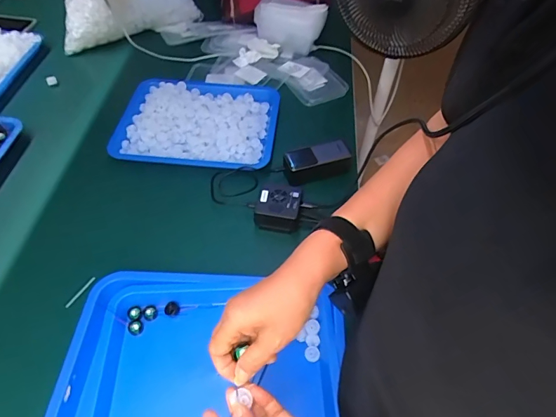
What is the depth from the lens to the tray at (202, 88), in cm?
84.5
